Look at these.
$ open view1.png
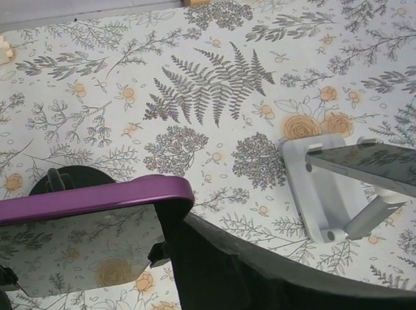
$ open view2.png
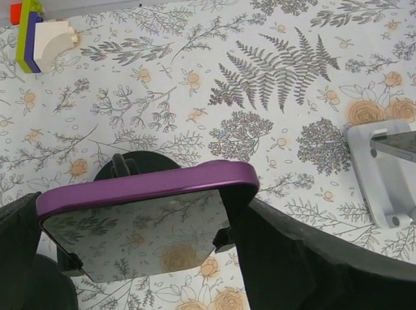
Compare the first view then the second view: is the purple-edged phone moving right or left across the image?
right
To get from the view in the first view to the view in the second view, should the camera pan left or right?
left
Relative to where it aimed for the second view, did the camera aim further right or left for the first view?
right
